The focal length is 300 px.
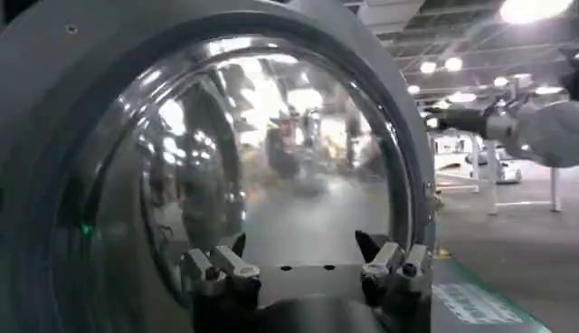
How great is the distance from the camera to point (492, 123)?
0.604 meters

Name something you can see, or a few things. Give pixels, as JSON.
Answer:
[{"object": "door", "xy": [227, 163]}]

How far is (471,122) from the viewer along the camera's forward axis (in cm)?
64.1
